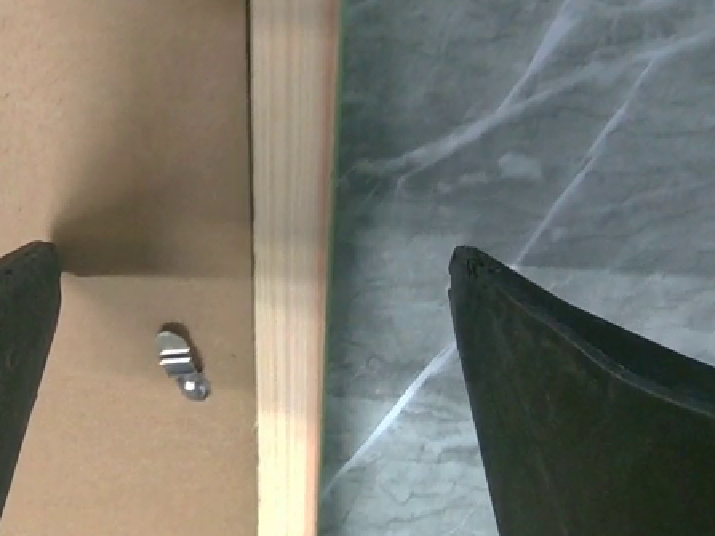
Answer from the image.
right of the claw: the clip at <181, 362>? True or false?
False

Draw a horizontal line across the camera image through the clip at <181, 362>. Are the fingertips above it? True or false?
True

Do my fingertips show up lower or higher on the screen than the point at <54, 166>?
Lower

